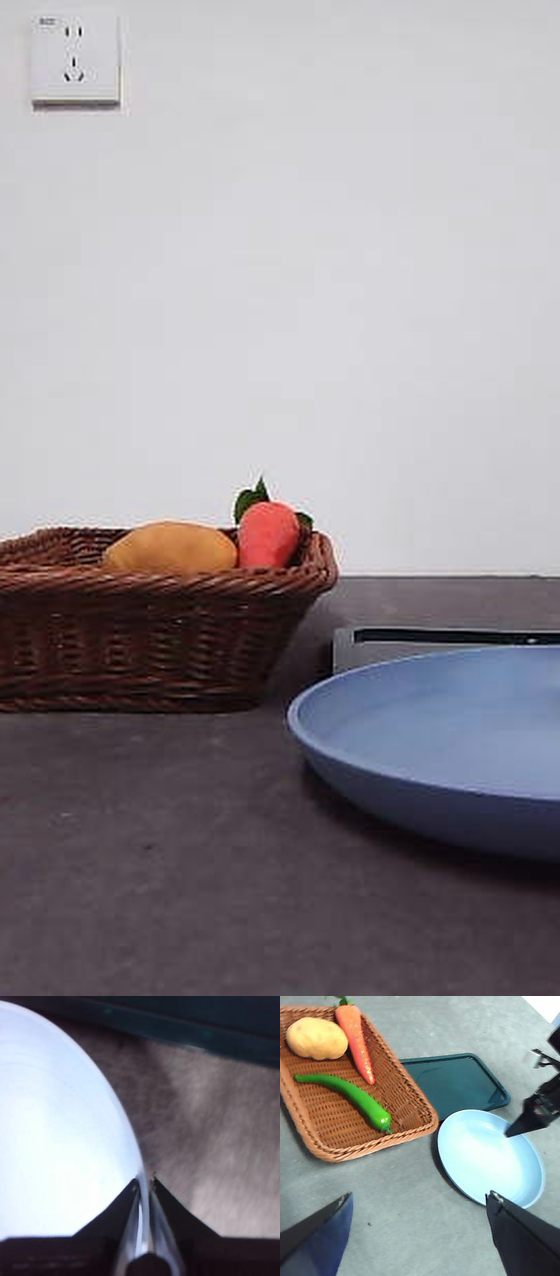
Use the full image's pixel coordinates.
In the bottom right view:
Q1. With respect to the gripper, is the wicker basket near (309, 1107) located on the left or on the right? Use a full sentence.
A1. The wicker basket near (309, 1107) is positioned to the gripper's left.

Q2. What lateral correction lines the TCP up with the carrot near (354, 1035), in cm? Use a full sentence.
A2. I need to move sideways to line up with the carrot near (354, 1035), and the move is 11.1 cm to the left.

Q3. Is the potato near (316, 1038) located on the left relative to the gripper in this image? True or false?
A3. True

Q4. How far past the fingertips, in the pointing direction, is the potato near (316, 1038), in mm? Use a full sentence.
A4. Along the gripper's pointing direction, the potato near (316, 1038) lies ahead of the fingertips by 346 mm.

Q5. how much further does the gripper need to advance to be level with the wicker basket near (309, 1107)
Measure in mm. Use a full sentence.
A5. Measured along the approach axis, the fingertips are short of the wicker basket near (309, 1107) by 288 mm.

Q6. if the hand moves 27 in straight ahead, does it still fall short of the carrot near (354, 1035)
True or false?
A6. False

